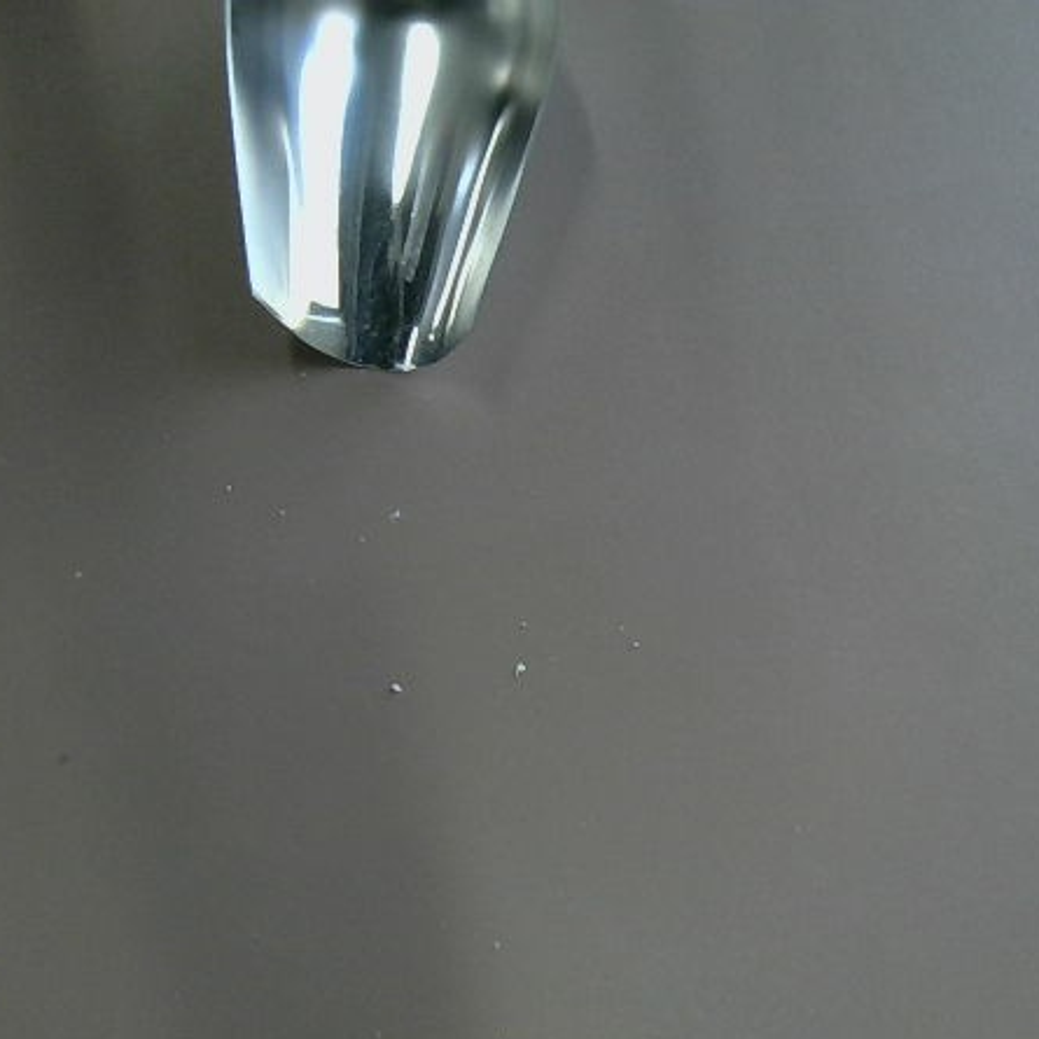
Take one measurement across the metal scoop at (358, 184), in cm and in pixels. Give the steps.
Physical size ~ 8.4 cm
Endpoints: (239, 184), (517, 184)
Size in pixels = 517 - 239 = 278 px
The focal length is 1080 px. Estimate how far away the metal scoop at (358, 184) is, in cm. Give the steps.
Depth = focal length * physical size / size in pixels = 1080 * 8.4 / 278 = 32.6 cm
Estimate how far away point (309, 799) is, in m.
0.345
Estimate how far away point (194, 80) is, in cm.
35.1
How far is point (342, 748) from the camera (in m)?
0.346
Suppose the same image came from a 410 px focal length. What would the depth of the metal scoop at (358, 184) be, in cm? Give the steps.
Depth = focal length * physical size / size in pixels = 410 * 8.4 / 278 = 12.4 cm
